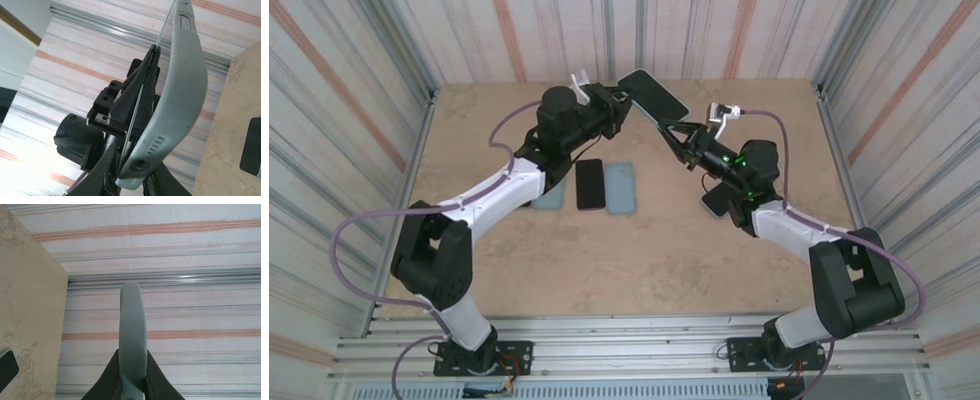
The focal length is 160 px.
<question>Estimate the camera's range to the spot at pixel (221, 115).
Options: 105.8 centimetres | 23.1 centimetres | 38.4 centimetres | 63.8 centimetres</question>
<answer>63.8 centimetres</answer>
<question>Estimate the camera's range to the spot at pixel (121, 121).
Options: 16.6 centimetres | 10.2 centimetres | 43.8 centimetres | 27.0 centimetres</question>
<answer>16.6 centimetres</answer>
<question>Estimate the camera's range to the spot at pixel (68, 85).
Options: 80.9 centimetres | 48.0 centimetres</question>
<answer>80.9 centimetres</answer>
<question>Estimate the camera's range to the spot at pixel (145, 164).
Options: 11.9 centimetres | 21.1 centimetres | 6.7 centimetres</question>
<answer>6.7 centimetres</answer>
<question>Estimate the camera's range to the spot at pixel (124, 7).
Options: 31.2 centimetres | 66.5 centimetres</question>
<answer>66.5 centimetres</answer>
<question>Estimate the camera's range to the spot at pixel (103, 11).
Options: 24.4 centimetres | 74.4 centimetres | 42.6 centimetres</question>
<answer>74.4 centimetres</answer>
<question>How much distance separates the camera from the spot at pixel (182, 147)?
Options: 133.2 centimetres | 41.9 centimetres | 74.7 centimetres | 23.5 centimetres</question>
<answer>74.7 centimetres</answer>
